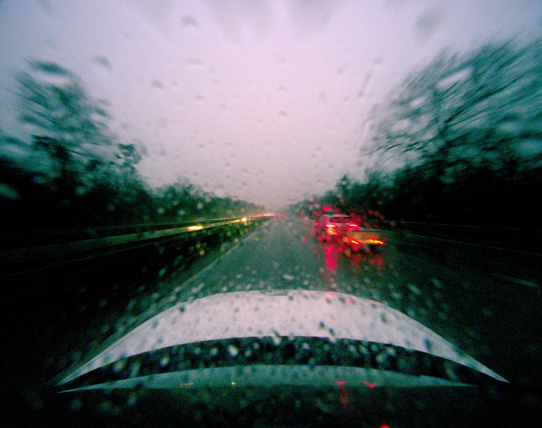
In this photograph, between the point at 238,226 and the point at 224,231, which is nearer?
the point at 224,231

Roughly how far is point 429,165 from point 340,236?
85.3 ft

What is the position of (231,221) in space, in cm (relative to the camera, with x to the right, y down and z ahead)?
(-400, 81, 1864)

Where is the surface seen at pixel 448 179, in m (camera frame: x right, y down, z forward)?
(23.58, -4.48, 27.58)

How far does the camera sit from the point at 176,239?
764cm

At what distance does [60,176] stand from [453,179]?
5684 centimetres

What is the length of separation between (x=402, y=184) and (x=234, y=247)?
25.9 meters

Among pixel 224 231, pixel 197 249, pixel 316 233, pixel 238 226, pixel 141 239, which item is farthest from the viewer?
pixel 238 226

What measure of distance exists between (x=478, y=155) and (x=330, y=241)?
22882 mm

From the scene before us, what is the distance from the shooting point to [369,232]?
7.08 meters

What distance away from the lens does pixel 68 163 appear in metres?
31.6

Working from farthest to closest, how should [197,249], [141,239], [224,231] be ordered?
[224,231], [197,249], [141,239]

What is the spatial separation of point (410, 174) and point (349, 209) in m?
23.9

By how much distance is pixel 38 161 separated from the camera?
25830 millimetres

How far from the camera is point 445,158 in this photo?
27270 millimetres

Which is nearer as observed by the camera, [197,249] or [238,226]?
[197,249]

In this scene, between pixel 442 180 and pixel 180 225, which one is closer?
pixel 180 225

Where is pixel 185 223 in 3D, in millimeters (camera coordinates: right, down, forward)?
(-3937, 475, 8980)

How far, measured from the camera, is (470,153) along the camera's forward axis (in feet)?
89.7

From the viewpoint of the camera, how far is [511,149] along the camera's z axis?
1992 centimetres

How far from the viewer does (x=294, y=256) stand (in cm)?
733

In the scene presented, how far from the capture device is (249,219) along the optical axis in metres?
31.1

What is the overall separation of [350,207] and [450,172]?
86.7ft
